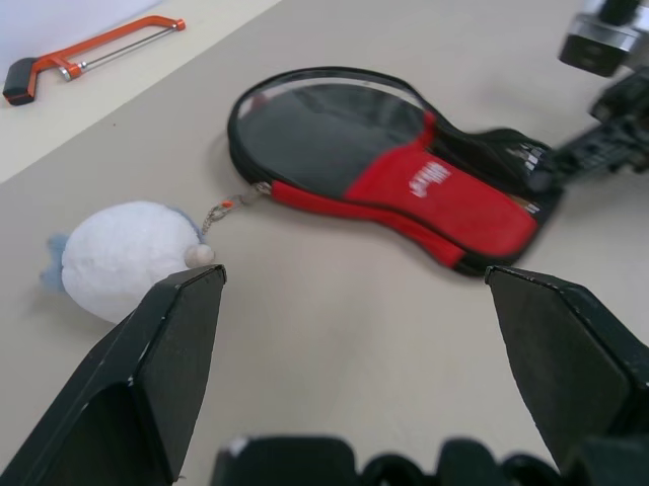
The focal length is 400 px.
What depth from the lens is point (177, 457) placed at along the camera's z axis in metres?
0.069

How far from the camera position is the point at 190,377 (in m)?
0.076

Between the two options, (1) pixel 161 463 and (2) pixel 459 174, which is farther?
(2) pixel 459 174

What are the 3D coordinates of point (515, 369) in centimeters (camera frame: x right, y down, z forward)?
(4.3, 2.8, 8.9)

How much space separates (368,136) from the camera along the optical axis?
332 millimetres

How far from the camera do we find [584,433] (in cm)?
6.6

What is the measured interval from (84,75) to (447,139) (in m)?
0.440

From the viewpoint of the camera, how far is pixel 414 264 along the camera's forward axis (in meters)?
0.263

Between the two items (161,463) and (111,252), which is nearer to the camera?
(161,463)

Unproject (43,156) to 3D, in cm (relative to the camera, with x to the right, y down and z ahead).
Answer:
(-27.6, -8.8, 38.4)

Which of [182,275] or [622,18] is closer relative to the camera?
[182,275]

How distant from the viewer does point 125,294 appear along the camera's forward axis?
8.78 inches

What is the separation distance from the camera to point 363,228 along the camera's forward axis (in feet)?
0.928

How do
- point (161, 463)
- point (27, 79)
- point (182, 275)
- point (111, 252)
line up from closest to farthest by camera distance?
1. point (161, 463)
2. point (182, 275)
3. point (111, 252)
4. point (27, 79)

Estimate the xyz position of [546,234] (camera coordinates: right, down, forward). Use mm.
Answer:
(153, -8, 272)

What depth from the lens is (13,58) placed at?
0.490 m

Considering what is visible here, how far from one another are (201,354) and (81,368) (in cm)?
2.6

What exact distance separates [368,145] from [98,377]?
0.963 ft

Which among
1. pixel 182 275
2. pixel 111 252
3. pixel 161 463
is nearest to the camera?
pixel 161 463

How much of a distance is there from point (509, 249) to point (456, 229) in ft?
0.116

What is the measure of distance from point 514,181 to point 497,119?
3.53 inches

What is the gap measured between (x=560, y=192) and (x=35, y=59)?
0.604 metres

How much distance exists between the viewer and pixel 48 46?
0.509m
